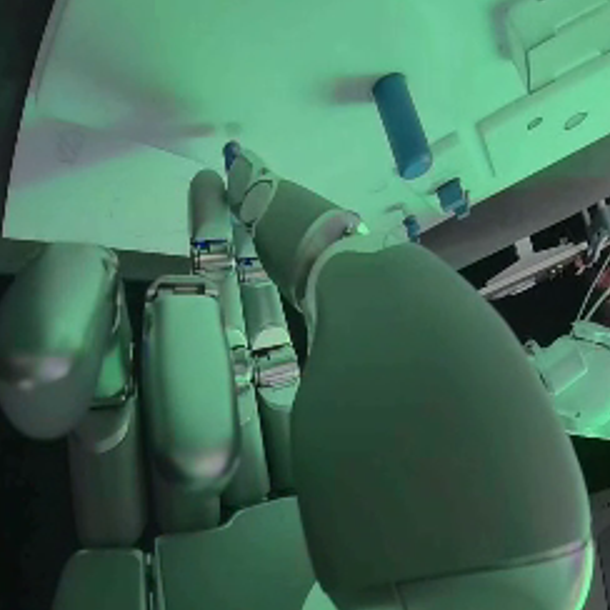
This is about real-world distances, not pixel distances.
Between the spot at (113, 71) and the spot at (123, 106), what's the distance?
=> around 1.8 centimeters
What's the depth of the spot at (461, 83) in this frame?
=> around 16.3 centimeters
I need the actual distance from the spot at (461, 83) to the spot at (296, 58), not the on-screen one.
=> around 10.1 centimeters
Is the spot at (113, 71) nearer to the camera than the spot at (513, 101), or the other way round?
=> the spot at (113, 71)
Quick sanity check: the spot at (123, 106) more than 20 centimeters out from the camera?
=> nope
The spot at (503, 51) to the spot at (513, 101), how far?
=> around 5.3 centimeters
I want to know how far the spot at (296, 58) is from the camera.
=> around 12.8 centimeters
